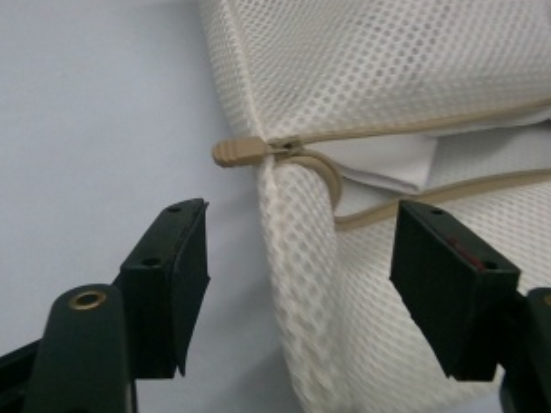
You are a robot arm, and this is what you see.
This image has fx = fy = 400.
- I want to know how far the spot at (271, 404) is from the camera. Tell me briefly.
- The scene depth at the spot at (271, 404) is 0.124 meters.
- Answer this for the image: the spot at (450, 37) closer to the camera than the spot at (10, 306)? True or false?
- false
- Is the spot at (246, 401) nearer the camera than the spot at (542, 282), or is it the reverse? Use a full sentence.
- Comparing the spot at (246, 401) with the spot at (542, 282), the nearer to the camera is the spot at (246, 401).
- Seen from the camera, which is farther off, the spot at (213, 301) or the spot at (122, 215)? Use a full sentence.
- Given the spot at (213, 301) and the spot at (122, 215), the farther one from the lens is the spot at (122, 215).
